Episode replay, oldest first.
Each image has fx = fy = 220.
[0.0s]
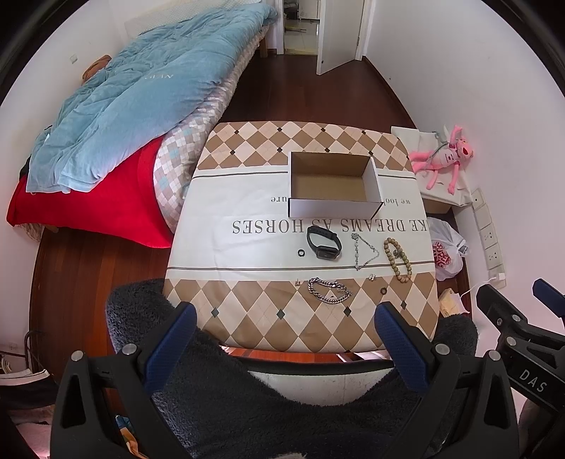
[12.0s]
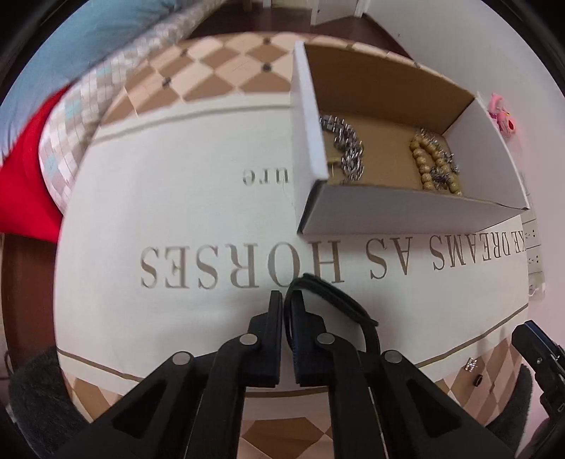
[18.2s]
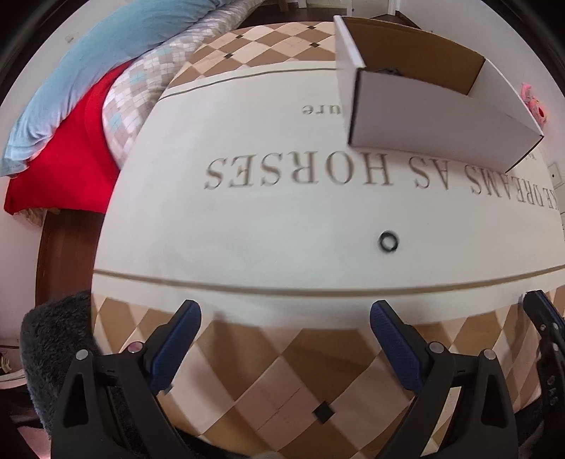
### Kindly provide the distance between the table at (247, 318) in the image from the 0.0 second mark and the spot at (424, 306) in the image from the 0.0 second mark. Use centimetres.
35.3 cm

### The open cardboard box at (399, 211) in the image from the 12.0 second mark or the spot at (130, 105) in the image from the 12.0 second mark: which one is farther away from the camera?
The spot at (130, 105) in the image from the 12.0 second mark

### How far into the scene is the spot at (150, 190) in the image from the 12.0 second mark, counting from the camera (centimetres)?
14.5 cm

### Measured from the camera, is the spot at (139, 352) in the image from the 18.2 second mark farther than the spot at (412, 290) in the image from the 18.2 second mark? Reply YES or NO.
NO

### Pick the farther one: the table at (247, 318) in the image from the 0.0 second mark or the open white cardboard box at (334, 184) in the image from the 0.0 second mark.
The open white cardboard box

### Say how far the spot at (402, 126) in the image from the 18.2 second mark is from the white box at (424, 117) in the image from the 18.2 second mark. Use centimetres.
1.8 cm

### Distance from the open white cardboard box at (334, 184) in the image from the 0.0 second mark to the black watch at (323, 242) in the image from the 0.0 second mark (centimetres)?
14.4 cm

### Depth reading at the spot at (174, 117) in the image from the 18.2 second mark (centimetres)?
19.2 cm

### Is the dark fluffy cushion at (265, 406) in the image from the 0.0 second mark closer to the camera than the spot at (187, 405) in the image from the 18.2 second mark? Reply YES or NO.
NO

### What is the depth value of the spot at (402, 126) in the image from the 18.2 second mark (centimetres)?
11.7 cm

